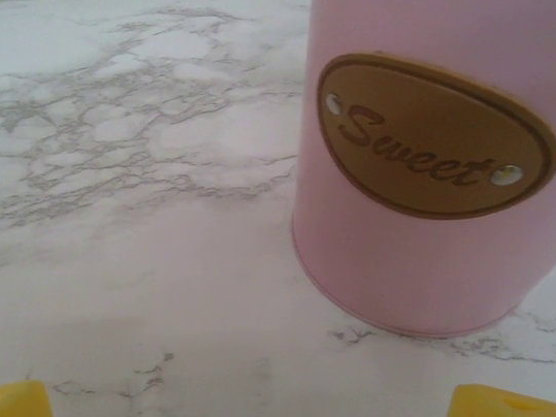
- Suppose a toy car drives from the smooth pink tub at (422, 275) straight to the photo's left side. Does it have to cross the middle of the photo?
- Yes.
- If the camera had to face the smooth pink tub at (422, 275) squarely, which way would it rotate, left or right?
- Right.
